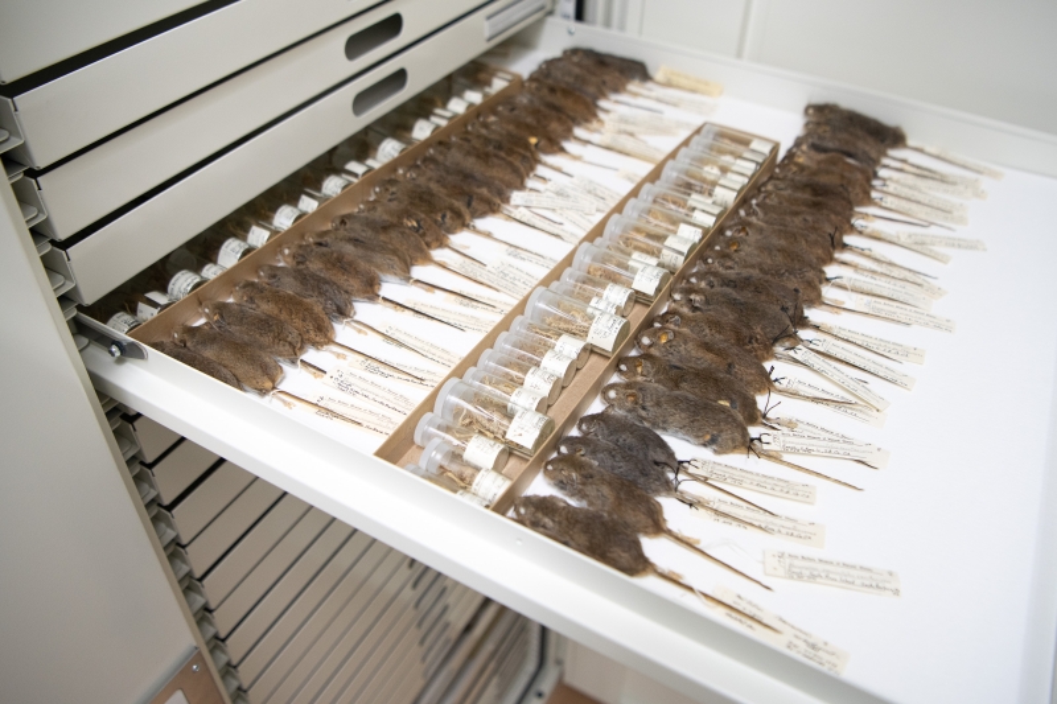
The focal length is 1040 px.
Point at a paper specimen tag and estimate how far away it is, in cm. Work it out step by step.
Pixel: (786, 633)
Opposite edges: (714, 591), (846, 668)
Size in the image = √((846 - 714)² + (668 - 591)²) = 153 px
Physical size ≈ 9.0 cm
Depth = focal length × physical size / size in the image = 1040 × 9.0 / 153 = 61.2 cm
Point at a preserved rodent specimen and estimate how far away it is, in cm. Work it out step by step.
Pixel: (599, 539)
Opposite edges: (514, 502), (773, 629)
Size in the image = √((773 - 514)² + (629 - 502)²) = 288 px
Physical size ≈ 18.0 cm
Depth = focal length × physical size / size in the image = 1040 × 18.0 / 288 = 65.0 cm
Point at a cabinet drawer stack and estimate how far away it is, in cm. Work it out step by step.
Pixel: (315, 592)
Opposite edges: (109, 418), (517, 699)
Size in the image = √((517 - 109)² + (699 - 418)²) = 495 px
Physical size ≈ 49.0 cm
Depth = focal length × physical size / size in the image = 1040 × 49.0 / 495 = 102.9 cm
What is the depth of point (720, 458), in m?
0.715
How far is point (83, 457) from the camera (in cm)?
70.8
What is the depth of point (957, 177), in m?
0.994
